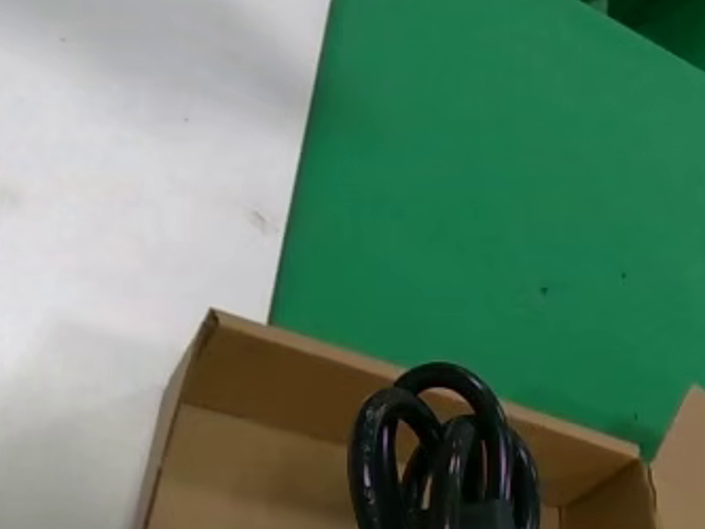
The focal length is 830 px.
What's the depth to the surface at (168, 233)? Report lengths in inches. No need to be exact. It's 14 inches away.
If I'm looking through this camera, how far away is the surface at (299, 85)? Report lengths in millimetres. That's 437 millimetres.
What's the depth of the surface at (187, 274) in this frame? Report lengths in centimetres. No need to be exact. 34 centimetres from the camera.
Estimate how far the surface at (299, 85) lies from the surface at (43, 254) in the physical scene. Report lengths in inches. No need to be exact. I get 7 inches.
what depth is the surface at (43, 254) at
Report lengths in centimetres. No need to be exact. The camera is 31 centimetres from the surface at (43, 254).
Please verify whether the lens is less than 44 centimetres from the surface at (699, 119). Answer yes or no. No.
